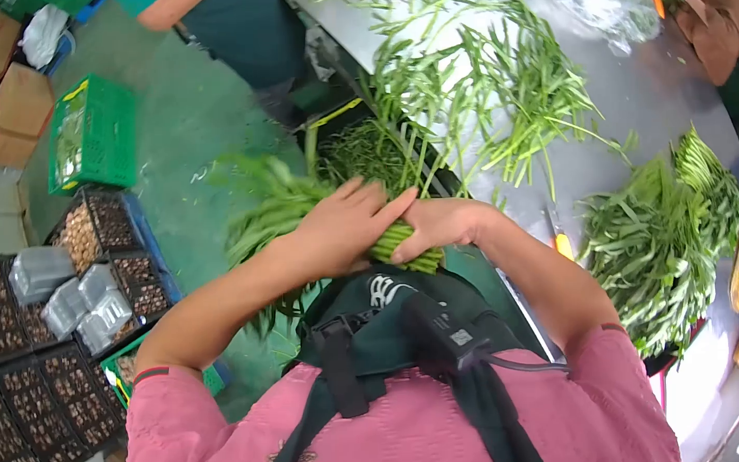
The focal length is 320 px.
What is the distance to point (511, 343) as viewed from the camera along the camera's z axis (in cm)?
33.2

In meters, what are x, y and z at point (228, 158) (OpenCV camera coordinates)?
(-0.695, -0.361, 1.440)

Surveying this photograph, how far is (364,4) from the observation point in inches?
21.73

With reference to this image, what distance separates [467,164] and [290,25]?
0.644 m

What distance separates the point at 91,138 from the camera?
113.0cm

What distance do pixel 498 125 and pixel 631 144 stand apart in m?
0.350

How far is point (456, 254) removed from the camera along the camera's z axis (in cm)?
133.9

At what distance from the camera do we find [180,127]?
4.801 feet

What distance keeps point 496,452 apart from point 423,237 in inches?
10.78

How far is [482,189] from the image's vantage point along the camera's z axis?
0.554 metres

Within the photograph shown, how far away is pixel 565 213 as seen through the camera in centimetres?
53.4

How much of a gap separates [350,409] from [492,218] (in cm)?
28.0

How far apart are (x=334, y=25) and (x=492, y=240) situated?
62.1cm

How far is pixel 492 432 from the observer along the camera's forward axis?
0.166 metres

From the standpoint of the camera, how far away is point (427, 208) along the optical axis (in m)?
0.394

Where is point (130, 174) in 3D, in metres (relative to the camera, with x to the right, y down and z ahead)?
(-1.396, -0.336, 1.467)

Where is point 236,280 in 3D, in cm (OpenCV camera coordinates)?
(-14.3, 5.4, 32.0)

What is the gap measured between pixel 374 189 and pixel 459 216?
0.138m
